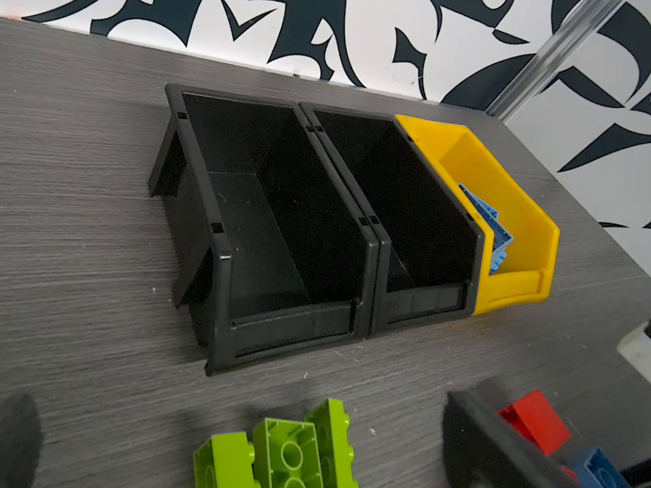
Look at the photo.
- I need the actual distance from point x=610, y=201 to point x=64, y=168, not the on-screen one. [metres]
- 0.89 m
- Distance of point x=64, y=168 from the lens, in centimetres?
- 28 cm
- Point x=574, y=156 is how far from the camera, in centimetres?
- 90 cm
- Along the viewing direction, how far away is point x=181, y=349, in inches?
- 10 in
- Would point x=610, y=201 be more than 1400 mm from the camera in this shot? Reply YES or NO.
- NO
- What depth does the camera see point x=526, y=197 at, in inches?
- 18 in
